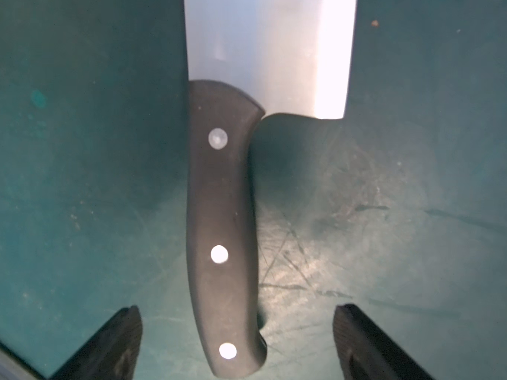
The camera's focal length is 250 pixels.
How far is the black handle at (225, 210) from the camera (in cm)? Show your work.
Actual size ≈ 13.0 cm
Opposite edges: (224, 84), (227, 378)
Apparent size = √((227 − 224)² + (378 − 84)²) = 294 px
Depth = focal length × actual size ÷ apparent size = 250 × 13.0 ÷ 294 = 11.1 cm
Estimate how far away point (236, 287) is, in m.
0.115
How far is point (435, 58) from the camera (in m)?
0.099
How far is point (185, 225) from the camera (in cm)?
12.9
